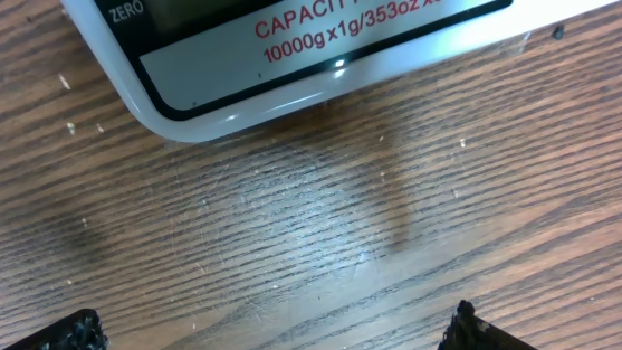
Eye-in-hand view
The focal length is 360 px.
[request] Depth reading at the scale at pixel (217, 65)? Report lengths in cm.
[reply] around 6.7 centimetres
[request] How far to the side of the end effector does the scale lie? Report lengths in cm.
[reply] left by 1.1 centimetres
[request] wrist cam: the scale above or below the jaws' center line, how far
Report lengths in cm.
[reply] up by 6.6 centimetres
